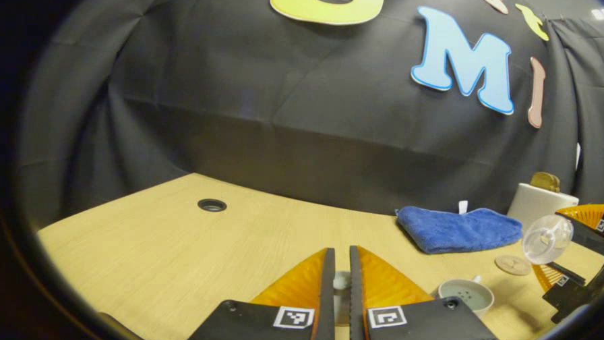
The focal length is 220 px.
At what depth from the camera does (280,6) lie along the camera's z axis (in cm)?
40.5

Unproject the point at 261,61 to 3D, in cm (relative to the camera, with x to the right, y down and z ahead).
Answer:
(-10.8, -29.2, 45.5)

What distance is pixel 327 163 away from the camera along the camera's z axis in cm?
50.4

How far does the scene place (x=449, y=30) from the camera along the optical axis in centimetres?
39.4

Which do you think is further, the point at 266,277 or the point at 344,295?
the point at 266,277

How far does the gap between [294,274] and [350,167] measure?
1.372 feet

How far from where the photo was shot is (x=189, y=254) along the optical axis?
222 millimetres

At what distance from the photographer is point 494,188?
46.8cm

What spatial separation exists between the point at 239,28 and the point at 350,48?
11.76 inches

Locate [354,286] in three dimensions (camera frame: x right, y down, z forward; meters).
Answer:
(0.022, 0.065, 0.089)

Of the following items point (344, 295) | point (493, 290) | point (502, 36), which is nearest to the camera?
point (344, 295)

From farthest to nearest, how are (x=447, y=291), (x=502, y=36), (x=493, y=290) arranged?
(x=502, y=36) → (x=493, y=290) → (x=447, y=291)

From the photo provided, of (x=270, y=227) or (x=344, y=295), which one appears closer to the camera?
(x=344, y=295)

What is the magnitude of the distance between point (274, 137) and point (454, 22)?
2.226ft

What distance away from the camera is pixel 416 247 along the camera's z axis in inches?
13.44

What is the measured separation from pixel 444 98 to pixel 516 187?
1.492 ft

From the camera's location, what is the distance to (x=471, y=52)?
0.40 m

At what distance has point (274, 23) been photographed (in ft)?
1.40

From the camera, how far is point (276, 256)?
0.27 meters

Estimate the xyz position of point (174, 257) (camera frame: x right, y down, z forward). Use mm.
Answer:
(-157, 118, 205)

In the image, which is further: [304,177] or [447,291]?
[304,177]

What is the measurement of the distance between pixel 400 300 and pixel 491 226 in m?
0.54

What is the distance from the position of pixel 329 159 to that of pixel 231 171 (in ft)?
0.82
